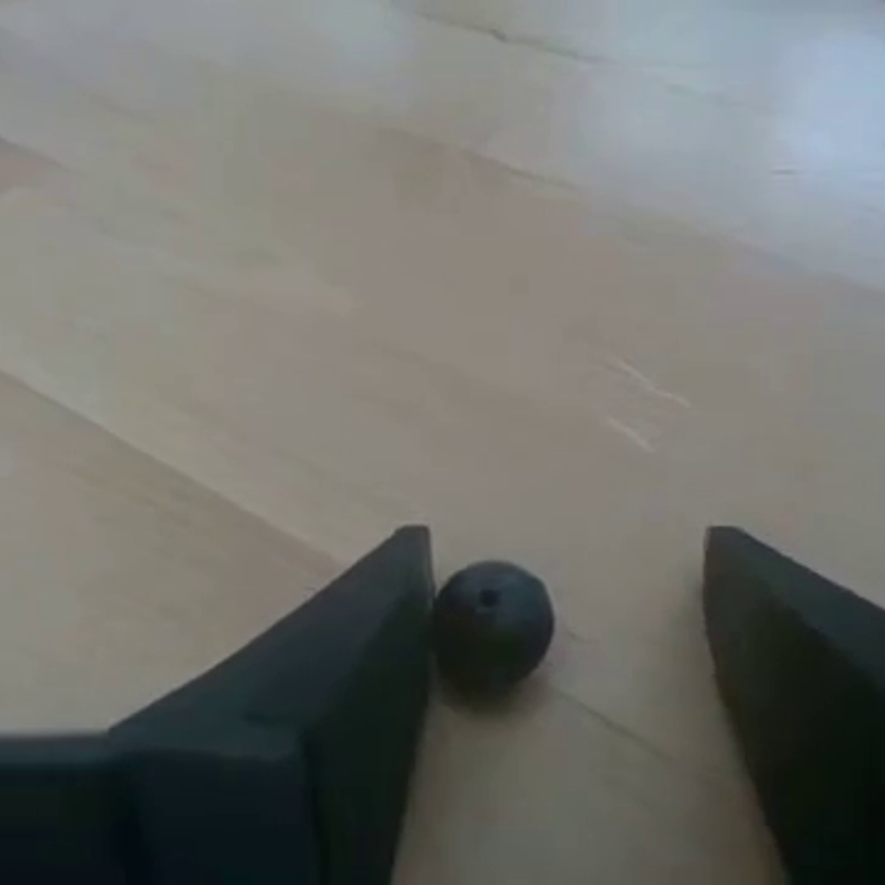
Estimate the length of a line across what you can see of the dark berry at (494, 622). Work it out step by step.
True span ≈ 1.6 cm
Edge pixels: (494, 561), (494, 704)
Span in the image = 704 - 561 = 143 px
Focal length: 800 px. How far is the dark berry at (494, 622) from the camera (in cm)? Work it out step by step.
Distance = focal length * true span / span in the image = 800 * 1.6 / 143 = 9.0 cm
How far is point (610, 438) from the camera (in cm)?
11.4
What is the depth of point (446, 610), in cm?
9.4
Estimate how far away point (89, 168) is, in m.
0.156
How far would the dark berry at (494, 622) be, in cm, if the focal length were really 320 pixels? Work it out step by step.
Distance = focal length * true span / span in the image = 320 * 1.6 / 143 = 3.6 cm
